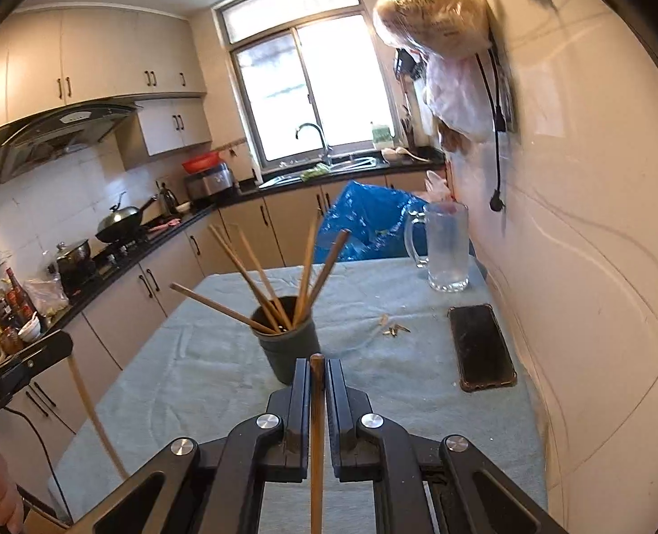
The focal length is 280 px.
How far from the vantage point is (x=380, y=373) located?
1.132ft

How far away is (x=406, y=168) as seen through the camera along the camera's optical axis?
4.479ft

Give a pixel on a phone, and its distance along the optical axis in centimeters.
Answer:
[481,345], 33.1 centimeters

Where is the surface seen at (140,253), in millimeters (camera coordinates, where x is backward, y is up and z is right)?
(-1100, 85, -898)

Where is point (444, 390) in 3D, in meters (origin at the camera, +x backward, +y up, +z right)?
(-0.295, -0.149, 0.146)

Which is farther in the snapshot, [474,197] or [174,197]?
[174,197]

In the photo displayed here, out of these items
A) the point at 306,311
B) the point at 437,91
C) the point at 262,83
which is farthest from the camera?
the point at 262,83

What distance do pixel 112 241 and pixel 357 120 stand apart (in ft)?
5.978

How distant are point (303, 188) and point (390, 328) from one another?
127.5 cm

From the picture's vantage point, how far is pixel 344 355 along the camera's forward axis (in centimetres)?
38.9

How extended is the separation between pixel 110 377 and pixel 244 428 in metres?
1.251

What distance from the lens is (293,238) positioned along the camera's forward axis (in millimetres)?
1721

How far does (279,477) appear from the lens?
0.058m

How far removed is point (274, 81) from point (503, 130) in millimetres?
2003

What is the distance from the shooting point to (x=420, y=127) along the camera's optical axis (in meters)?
1.607

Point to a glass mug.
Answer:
[446,249]

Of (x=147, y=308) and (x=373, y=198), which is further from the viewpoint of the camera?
(x=147, y=308)

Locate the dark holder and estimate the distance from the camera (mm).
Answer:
(291, 348), 321 mm

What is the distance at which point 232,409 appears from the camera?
32.7 centimetres

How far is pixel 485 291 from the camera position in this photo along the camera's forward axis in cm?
44.6
